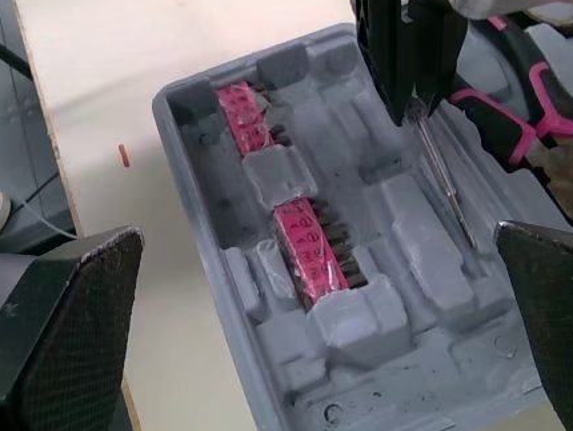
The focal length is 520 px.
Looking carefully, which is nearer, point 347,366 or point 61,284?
point 61,284

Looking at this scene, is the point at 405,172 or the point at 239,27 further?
the point at 239,27

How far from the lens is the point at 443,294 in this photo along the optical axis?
8.02 inches

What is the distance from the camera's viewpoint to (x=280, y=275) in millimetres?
216

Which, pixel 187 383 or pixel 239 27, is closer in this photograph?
pixel 187 383

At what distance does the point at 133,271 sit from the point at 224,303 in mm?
117

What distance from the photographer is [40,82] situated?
0.316 meters

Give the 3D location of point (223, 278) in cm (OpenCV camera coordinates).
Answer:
(-2.6, 2.6, 21.6)

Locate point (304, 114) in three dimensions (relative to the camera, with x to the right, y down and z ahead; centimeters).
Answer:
(0.9, -5.2, 26.6)

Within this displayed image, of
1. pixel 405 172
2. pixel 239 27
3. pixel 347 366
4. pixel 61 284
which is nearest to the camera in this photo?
pixel 61 284

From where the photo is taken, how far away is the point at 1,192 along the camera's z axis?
1.148 m

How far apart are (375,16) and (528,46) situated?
113mm

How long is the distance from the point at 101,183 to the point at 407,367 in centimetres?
17.7

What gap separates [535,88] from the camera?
0.808 feet

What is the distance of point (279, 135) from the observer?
0.255m

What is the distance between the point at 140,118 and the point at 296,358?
164mm

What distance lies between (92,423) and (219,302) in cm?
13.9

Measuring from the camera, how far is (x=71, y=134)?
0.955 ft

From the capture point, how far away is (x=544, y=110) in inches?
9.40

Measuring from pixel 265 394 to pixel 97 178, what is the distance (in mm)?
149

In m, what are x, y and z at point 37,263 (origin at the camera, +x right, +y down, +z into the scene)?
(-0.036, 0.007, 0.075)

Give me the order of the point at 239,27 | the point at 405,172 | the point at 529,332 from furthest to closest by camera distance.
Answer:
the point at 239,27, the point at 405,172, the point at 529,332

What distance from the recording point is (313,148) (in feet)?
0.834
